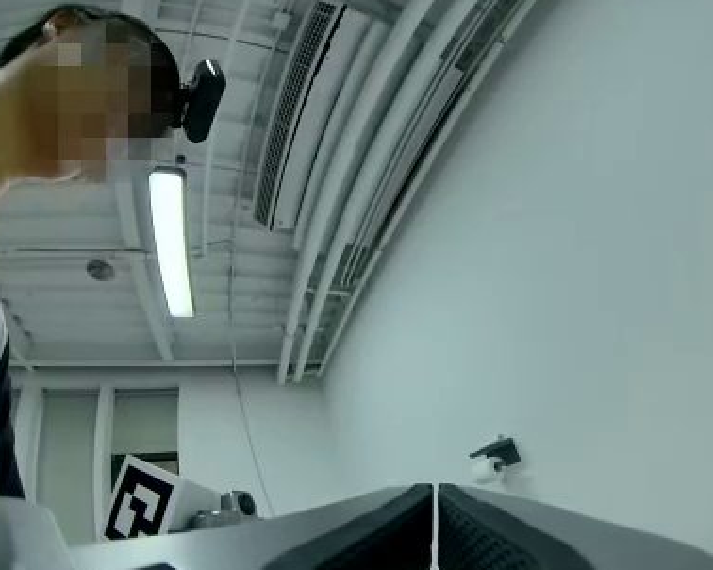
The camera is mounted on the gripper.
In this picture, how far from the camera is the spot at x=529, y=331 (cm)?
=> 85.8cm.
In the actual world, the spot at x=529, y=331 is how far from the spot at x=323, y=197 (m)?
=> 1.280m.
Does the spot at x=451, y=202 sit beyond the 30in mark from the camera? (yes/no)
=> Yes.
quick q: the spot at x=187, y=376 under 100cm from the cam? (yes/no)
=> No.
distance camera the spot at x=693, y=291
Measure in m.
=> 0.390m.
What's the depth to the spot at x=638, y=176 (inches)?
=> 22.0in.
